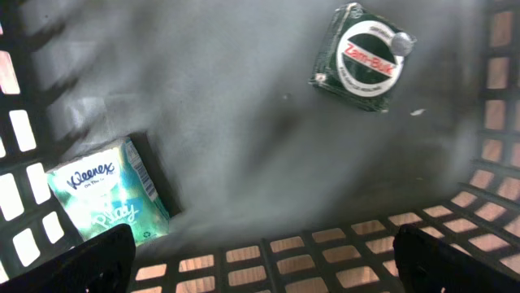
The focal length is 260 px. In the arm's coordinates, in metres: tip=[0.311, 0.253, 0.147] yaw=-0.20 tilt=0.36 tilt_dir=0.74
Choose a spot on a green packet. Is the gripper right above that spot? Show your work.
Green packet: pixel (101, 184)
Spot straight below the gripper: (227, 162)
Gap right in the picture ≈ -0.087 m
Gap up in the picture ≈ -0.005 m
Picture right, in the arm's axes = (cos(yaw), sin(yaw)) = (cos(-0.20), sin(-0.20)) = (0.980, -0.199)
Picture up, in the arm's axes = (-sin(yaw), cos(yaw)) = (0.199, 0.980)
Move = gap right × picture right + gap up × picture up = -0.087 × (0.980, -0.199) + (-0.005) × (0.199, 0.980) = (-0.086, 0.012) m
Target = tip + move = (0.311, 0.253) + (-0.086, 0.012) = (0.225, 0.265) m
Length of the move = √((-0.086)² + 0.012²) = 0.087 m
Lined up (within 0.02 m)? 0.087 ≥ 0.02, so no
